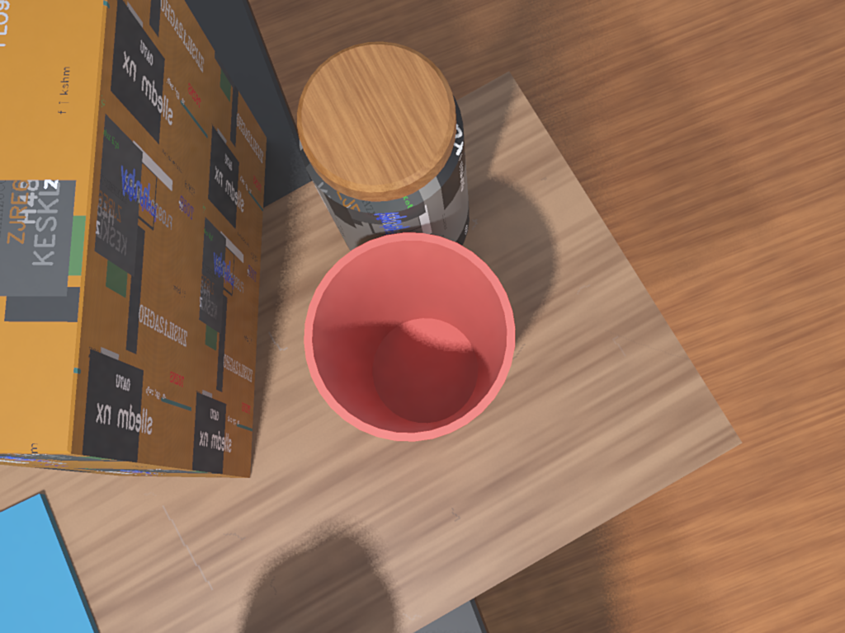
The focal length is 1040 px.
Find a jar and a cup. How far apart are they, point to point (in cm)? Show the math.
Jar: pixel (385, 144), depth ≈ 36.3 cm
Cup: pixel (409, 336), depth ≈ 48.6 cm
Difference in the image plane ≈ 7.0 cm
Depth difference = 48.6 - 36.3 = 12.3 cm
Straight-line distance = √(difference in the image plane² + depth difference²) = √(7.0² + 12.3²) = 14.2 cm
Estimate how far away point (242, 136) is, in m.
0.462
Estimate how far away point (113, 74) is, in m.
0.305
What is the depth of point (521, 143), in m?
0.505
